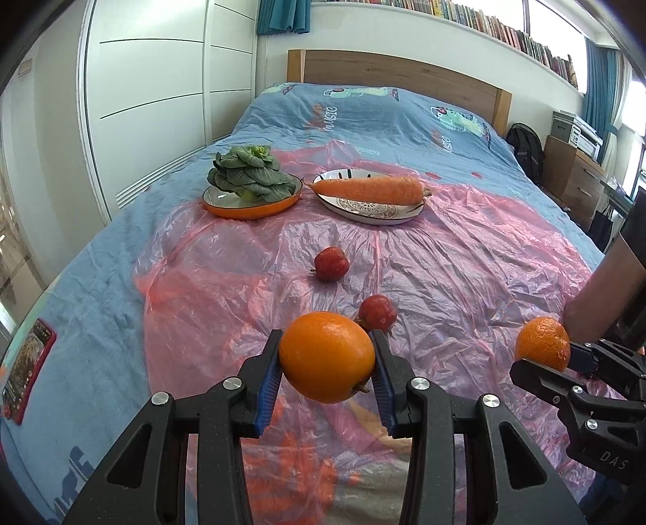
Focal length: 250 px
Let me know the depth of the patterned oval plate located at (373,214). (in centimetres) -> about 36.0 cm
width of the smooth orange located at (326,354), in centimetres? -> about 3.7 cm
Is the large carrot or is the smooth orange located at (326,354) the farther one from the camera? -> the large carrot
